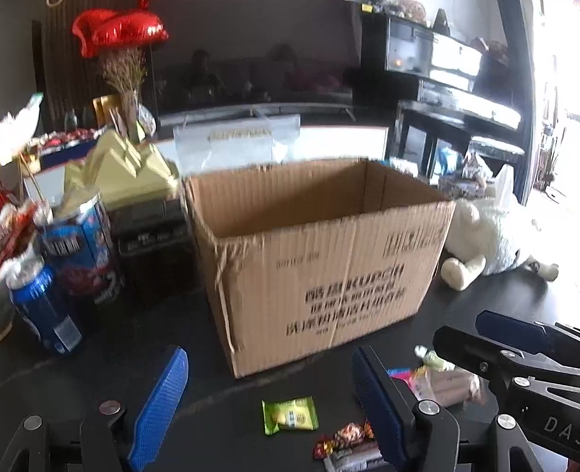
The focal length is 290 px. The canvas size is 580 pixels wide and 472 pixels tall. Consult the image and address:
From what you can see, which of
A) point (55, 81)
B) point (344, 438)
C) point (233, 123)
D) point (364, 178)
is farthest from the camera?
point (55, 81)

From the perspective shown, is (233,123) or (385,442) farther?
(233,123)

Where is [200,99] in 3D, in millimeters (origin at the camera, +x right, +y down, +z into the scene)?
(-454, -742, 1374)

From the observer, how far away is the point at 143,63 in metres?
1.132

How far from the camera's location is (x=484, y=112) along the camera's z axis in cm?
144.8

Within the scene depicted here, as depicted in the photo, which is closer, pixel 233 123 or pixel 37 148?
pixel 233 123

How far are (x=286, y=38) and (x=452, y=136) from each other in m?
1.108

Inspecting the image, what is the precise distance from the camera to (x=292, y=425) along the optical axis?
7.93 inches

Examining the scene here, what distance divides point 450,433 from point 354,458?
0.531ft

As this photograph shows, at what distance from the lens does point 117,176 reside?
0.360m

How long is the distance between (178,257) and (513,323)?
35.2cm

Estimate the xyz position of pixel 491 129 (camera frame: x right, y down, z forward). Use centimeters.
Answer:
(137.5, -77.9, 153.8)

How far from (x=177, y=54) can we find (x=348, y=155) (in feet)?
3.408

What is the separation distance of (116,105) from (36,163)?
19.49 inches

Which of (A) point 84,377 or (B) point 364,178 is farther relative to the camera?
(B) point 364,178

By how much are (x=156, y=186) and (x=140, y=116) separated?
1128 mm

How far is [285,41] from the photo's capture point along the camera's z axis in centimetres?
132.2

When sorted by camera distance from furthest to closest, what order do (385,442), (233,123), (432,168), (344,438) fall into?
(432,168) > (233,123) > (344,438) > (385,442)

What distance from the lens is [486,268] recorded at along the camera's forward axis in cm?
38.1

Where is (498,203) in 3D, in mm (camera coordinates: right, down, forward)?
(351, -67, 395)

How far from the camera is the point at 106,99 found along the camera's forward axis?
1.154m

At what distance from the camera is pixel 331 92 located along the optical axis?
1.565m

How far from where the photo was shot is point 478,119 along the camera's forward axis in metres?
1.490
